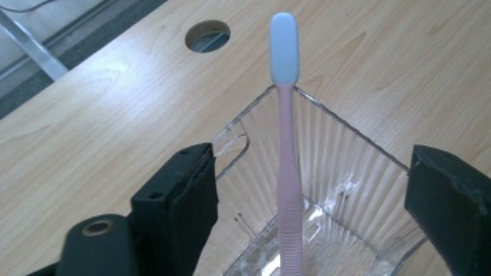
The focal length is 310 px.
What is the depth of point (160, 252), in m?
0.07
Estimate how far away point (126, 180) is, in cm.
25.6
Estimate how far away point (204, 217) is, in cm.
9.5
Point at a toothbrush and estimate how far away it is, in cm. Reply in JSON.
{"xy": [283, 24], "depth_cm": 12.7}
